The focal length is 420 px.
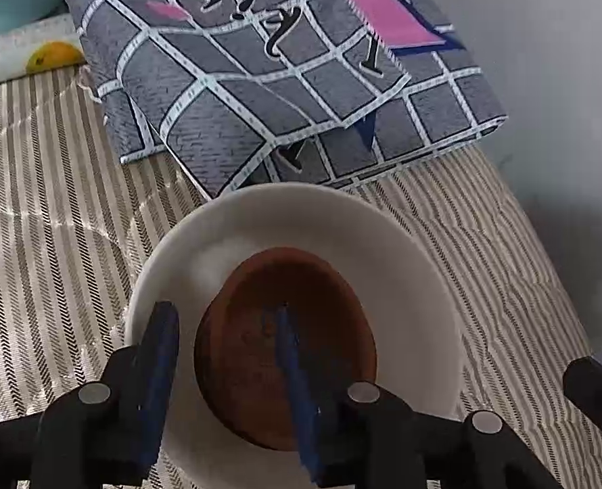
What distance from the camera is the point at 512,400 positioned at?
216 millimetres

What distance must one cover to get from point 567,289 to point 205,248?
41.3cm

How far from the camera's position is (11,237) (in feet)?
0.56

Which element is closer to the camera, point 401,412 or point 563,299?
point 401,412

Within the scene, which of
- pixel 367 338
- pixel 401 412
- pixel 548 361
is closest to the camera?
pixel 401 412

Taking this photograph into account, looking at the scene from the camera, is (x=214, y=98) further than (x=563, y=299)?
No

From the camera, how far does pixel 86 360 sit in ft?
0.52

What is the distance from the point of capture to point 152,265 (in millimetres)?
129

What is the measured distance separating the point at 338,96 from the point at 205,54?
8.5 cm

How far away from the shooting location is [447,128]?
264 mm

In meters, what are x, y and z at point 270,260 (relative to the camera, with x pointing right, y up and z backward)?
(-0.010, -0.005, -0.134)

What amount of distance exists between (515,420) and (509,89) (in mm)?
327

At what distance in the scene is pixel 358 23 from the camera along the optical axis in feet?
0.81

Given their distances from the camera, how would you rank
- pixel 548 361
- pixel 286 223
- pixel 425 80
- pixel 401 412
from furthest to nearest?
pixel 425 80
pixel 548 361
pixel 286 223
pixel 401 412

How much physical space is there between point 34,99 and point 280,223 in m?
0.18

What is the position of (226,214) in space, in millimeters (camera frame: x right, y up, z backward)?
(-27, 11, -150)

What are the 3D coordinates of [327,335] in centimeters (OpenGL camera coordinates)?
(1.0, -3.2, -14.5)

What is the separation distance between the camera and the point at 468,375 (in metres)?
0.21

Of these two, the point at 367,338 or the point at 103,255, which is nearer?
the point at 367,338

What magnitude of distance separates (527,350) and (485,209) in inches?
4.05

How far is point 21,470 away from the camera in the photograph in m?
0.06

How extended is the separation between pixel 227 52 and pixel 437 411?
196 mm

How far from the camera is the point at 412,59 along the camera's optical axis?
0.872 ft
